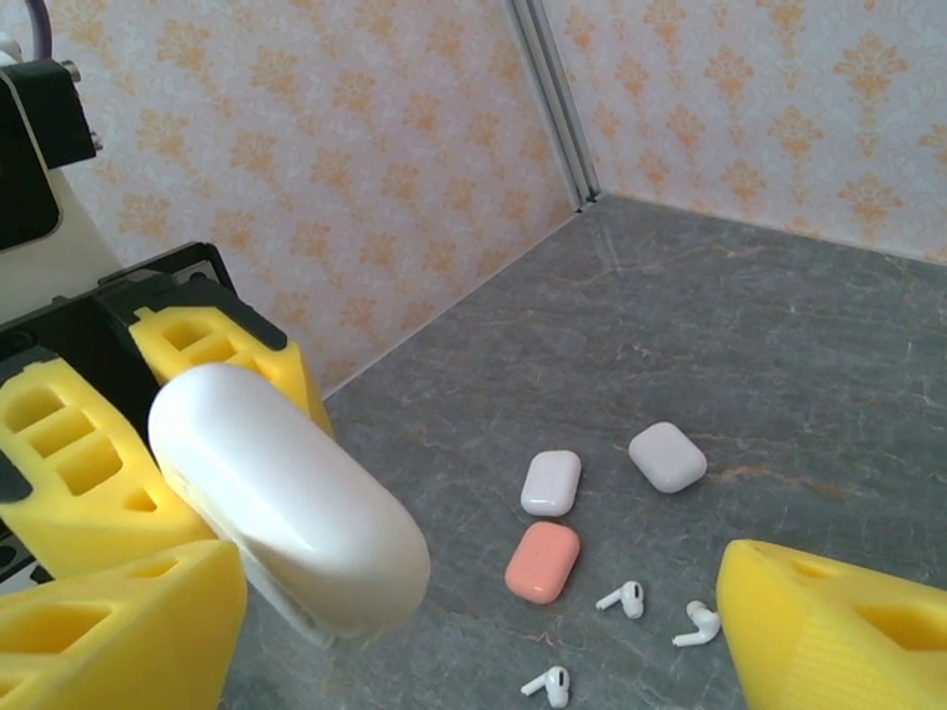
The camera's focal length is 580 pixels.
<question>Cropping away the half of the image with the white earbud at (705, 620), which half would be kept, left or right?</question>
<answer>left</answer>
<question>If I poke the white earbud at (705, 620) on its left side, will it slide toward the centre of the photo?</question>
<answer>no</answer>
